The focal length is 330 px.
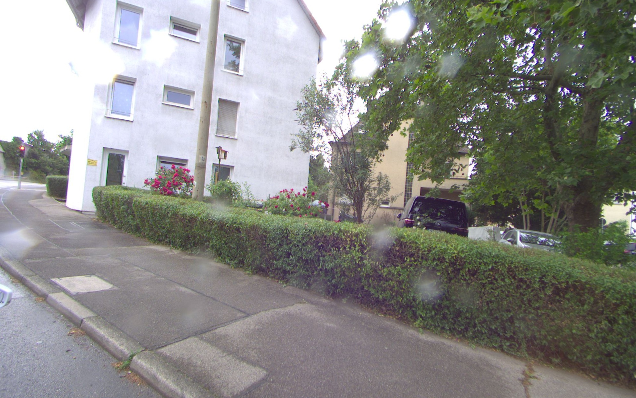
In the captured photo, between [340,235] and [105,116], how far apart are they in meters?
11.8

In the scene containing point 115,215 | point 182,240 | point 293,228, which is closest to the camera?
point 293,228

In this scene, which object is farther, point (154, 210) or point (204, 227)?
point (154, 210)

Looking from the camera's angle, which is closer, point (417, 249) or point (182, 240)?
point (417, 249)

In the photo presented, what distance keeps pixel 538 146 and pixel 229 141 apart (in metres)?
11.4

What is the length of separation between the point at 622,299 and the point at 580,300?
1.00 ft

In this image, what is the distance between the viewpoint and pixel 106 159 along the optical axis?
12.6 metres

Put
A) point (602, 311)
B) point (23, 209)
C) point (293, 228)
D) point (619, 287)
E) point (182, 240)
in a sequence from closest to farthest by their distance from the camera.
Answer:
point (619, 287) → point (602, 311) → point (293, 228) → point (182, 240) → point (23, 209)

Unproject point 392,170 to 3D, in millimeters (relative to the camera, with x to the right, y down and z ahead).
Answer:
(5925, -2927, 26471)

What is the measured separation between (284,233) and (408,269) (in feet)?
6.73

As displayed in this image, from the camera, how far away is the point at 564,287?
3.19m

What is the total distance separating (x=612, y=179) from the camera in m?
6.63

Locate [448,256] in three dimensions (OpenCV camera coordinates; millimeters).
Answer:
(1449, 526, 3680)

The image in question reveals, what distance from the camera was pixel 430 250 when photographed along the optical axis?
3.81 meters

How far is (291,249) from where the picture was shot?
5.15 metres

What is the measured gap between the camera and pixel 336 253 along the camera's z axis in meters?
4.55

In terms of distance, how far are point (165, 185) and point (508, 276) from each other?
30.2 ft

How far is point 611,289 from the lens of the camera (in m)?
2.94

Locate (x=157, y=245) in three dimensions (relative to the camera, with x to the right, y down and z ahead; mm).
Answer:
(-3783, 852, 7639)

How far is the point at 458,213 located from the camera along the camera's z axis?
979 cm

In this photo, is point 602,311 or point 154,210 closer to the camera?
point 602,311

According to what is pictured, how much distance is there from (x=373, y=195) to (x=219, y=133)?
30.5 ft

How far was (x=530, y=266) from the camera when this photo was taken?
326 cm
